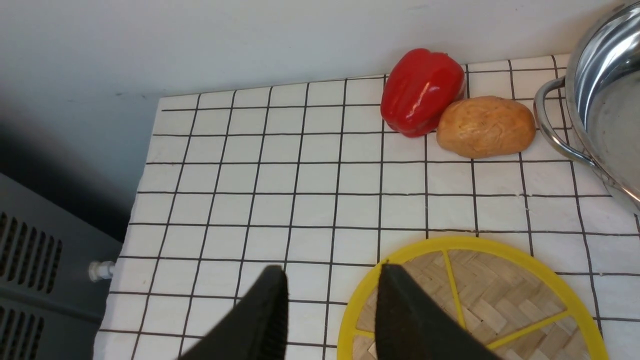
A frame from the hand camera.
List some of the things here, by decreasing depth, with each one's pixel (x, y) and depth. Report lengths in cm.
- red bell pepper: [417, 91], 46.2 cm
- brown potato: [481, 127], 43.7 cm
- yellow round woven placemat: [512, 303], 39.1 cm

